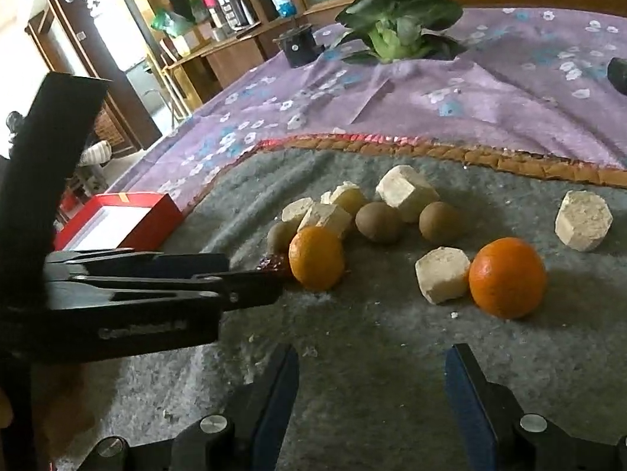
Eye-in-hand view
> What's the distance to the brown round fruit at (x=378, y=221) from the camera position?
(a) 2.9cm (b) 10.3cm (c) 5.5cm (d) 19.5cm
(d) 19.5cm
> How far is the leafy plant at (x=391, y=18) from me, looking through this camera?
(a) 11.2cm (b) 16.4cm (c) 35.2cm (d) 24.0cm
(c) 35.2cm
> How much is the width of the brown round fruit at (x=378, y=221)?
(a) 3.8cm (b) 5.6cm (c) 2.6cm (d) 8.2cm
(c) 2.6cm
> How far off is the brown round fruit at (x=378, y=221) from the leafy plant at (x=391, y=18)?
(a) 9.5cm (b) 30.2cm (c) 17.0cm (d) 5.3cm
(b) 30.2cm
